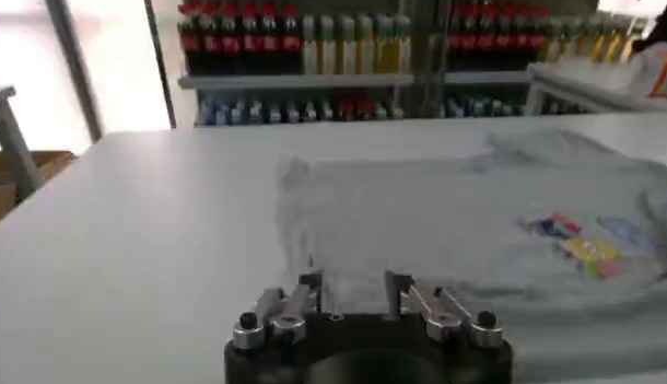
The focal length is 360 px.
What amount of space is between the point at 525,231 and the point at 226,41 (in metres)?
1.222

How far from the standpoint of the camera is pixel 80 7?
1.727 metres

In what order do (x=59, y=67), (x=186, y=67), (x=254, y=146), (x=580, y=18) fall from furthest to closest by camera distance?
(x=59, y=67)
(x=580, y=18)
(x=186, y=67)
(x=254, y=146)

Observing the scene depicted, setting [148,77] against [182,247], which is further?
[148,77]

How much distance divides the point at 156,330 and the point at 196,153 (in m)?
0.350

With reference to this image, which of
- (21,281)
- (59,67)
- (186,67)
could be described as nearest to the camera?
(21,281)

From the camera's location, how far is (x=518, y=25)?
1399mm

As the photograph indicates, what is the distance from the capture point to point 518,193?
0.467 metres

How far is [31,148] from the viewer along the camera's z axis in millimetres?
2030

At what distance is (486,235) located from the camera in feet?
1.259

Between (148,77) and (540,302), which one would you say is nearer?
(540,302)

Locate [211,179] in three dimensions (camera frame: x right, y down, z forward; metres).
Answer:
(-0.167, -0.017, 0.494)

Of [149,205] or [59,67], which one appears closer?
[149,205]

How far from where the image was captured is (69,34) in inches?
69.10

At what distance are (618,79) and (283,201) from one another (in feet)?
3.882

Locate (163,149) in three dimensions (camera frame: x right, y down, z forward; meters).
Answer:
(-0.275, -0.069, 0.584)

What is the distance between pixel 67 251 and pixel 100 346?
0.477ft

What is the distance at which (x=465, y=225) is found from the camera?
1.316ft

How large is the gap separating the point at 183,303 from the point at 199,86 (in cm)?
121.1

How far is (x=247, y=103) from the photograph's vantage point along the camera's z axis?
1535 mm

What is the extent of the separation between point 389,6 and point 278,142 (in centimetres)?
132.5

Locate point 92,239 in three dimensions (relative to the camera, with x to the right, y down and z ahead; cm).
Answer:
(-25.2, 4.9, 37.5)

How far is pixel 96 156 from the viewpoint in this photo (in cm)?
55.7
